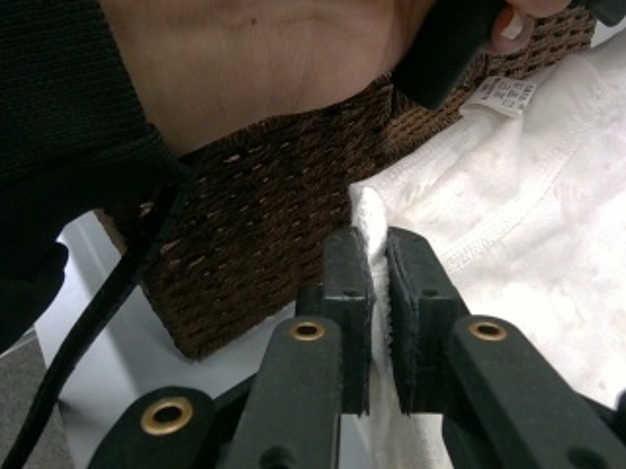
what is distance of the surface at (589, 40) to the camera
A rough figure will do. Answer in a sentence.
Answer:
Seen from the camera, the surface at (589, 40) lies at a depth of 0.33 m.
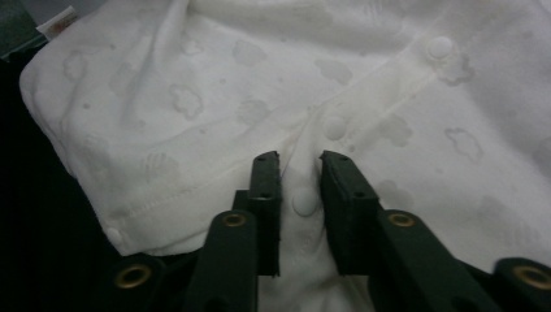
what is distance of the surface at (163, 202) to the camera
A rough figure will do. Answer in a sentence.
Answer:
Seen from the camera, the surface at (163, 202) lies at a depth of 0.10 m.
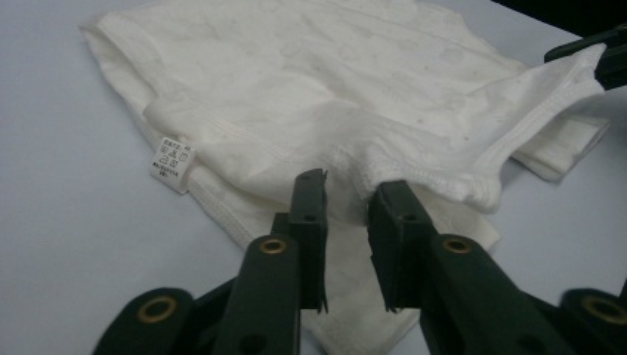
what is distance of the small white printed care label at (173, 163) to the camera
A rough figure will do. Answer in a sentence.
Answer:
Seen from the camera, the small white printed care label at (173, 163) lies at a depth of 0.14 m.
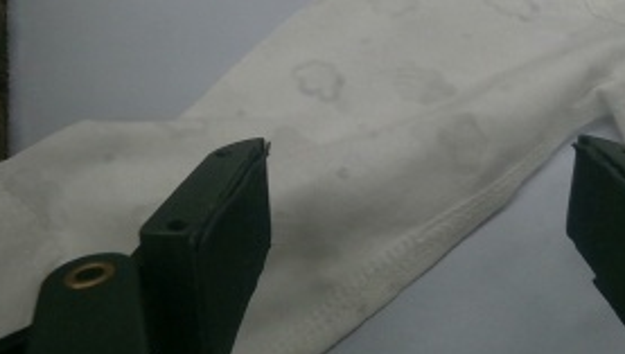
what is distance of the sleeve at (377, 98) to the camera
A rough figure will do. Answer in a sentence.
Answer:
Seen from the camera, the sleeve at (377, 98) lies at a depth of 0.14 m.
